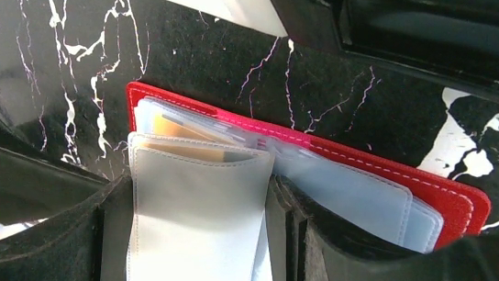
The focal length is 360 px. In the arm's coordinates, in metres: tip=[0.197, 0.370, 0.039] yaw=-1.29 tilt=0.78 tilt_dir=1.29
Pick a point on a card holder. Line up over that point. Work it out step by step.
Card holder: at (197, 207)
Spot straight below the gripper: (202, 180)
Offset right in the image ≈ 0.007 m
Offset up in the image ≈ -0.004 m
Image right, in the arm's axes = (cos(yaw), sin(yaw)) = (cos(-1.29), sin(-1.29)) = (0.277, -0.961)
Image up, in the arm's axes = (-sin(yaw), cos(yaw)) = (0.961, 0.277)
Move = offset right × image right + offset up × image up = 0.007 × (0.277, -0.961) + (-0.004) × (0.961, 0.277) = (-0.002, -0.008) m
Goal = tip + move = (0.197, 0.370) + (-0.002, -0.008) = (0.195, 0.362) m
Length of the move = √((-0.002)² + (-0.008)²) = 0.008 m
Lined up already (within 0.02 m)? 0.008 < 0.02, so yes
